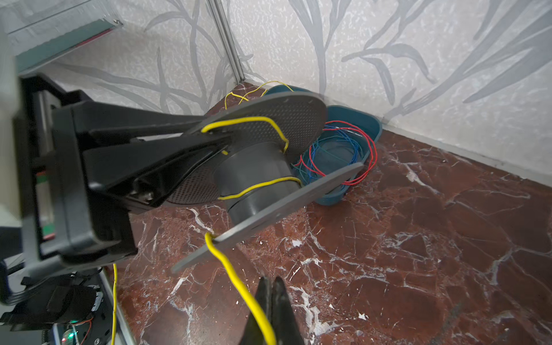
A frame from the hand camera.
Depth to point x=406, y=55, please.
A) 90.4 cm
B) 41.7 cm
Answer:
B)
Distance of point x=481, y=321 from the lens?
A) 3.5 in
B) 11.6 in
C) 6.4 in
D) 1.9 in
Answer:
B)
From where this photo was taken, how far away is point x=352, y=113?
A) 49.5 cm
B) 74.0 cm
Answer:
A)
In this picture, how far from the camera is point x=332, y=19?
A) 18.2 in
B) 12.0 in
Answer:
A)
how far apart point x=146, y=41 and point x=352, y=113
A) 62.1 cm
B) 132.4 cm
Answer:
A)
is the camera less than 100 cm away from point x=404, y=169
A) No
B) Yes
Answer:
B)
